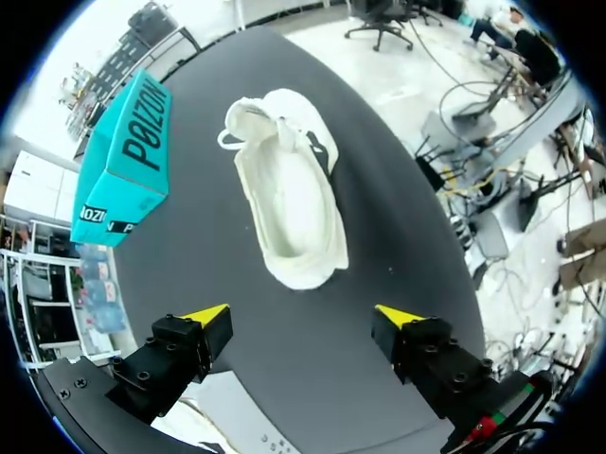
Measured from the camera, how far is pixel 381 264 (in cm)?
23.9

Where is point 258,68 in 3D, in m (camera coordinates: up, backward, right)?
(0.386, -0.347, -0.105)

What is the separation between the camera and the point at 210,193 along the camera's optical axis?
30.8 cm

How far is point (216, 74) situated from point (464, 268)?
69.2 centimetres

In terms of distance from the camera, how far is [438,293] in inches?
8.49

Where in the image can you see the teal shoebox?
(121, 162)

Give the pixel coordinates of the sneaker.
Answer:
(288, 188)

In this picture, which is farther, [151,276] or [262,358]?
[151,276]

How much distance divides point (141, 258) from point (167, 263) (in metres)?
0.10

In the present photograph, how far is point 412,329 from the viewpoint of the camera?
64mm

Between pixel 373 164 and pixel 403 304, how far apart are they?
0.640 feet

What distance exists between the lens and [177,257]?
30.6 cm

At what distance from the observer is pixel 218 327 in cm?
8.4

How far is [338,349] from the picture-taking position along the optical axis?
0.762 ft

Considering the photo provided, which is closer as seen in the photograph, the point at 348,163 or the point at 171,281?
the point at 348,163

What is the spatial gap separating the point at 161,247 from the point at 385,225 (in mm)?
393

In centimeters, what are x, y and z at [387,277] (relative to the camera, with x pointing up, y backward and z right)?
(-5.8, -23.5, 10.7)

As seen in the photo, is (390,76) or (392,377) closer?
(392,377)

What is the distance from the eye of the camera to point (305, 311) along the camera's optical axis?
0.818 ft
